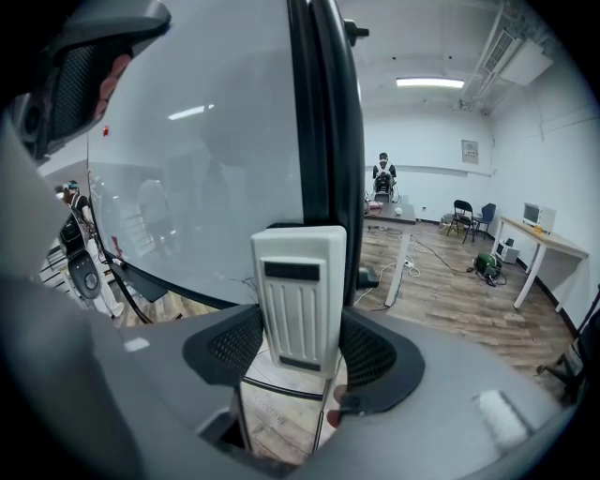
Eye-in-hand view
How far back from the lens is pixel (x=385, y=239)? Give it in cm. About 234.3 cm.
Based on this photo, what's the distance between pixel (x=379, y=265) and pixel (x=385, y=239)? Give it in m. Approximately 0.936 m.
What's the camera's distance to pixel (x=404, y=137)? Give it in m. Pixel (x=404, y=137) sits about 2.643 m away.
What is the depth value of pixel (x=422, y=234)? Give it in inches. Its depth is about 93.1 in.
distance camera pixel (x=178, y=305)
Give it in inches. I'd estimate 47.0 in.
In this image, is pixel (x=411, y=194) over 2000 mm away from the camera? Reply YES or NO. YES
